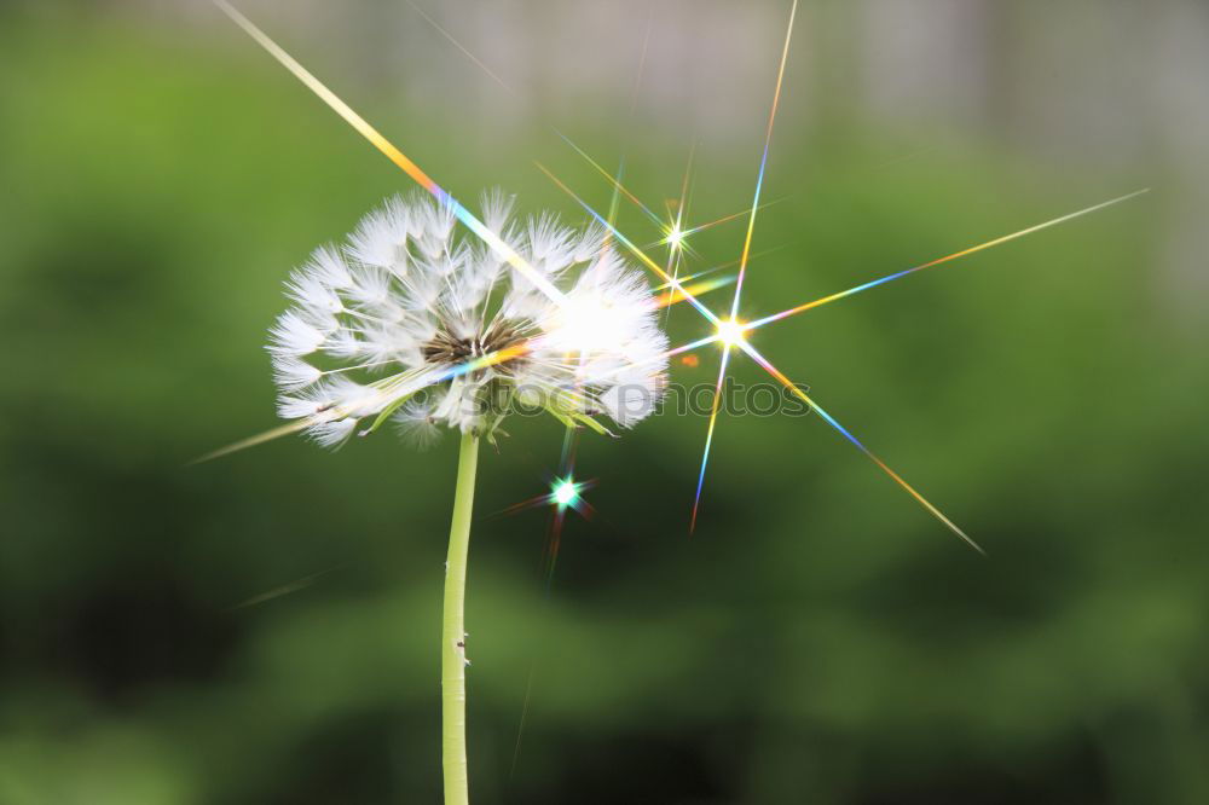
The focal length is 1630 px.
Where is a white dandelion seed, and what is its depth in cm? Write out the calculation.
Pixel: (464, 329)
Edge pixels: (272, 332), (657, 325)
Apparent size = √((657 - 272)² + (332 - 325)²) = 385 px
Real size ≈ 4.4 cm
Depth = focal length · real size / apparent size = 1630 · 4.4 / 385 = 18.6 cm
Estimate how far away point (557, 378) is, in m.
0.181
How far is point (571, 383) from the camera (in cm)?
18.0
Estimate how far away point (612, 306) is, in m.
0.189
